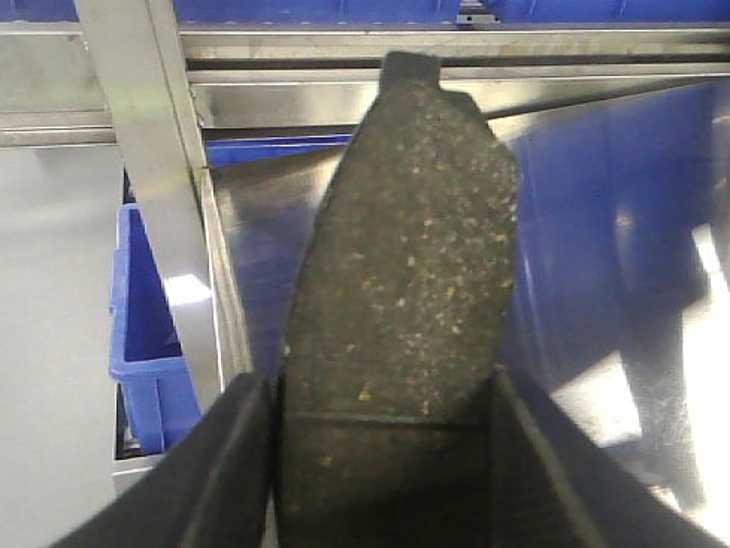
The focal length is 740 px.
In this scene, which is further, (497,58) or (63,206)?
(63,206)

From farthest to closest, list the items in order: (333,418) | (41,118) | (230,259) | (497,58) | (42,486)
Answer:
(42,486) → (497,58) → (41,118) → (230,259) → (333,418)

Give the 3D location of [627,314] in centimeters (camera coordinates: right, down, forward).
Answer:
(15.9, 2.4, 44.5)

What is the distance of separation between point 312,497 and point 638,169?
1.724ft

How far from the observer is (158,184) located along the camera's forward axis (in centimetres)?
61.4

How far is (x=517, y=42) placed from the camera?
67.1cm

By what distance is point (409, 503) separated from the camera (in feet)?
0.371

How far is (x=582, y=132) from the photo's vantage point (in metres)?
0.625

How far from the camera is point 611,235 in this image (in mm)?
509

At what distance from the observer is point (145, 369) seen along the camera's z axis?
2.738ft

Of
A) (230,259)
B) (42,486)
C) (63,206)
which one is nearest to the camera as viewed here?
(230,259)

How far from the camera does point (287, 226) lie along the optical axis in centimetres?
54.5

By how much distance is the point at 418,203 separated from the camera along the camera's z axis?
11.5 centimetres

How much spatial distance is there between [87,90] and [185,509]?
0.586m

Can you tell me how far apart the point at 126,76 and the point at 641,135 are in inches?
16.47

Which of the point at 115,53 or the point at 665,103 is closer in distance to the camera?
the point at 115,53

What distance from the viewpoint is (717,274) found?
469 mm

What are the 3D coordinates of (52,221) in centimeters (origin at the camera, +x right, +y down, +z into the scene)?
(-85.8, -14.5, 205.8)

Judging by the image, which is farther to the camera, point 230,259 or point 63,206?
point 63,206

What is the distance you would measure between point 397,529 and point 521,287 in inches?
14.59

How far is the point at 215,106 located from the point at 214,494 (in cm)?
54.8

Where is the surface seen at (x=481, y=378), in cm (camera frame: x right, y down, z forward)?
(1.8, 1.6, 11.4)

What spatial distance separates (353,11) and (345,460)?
0.664 meters
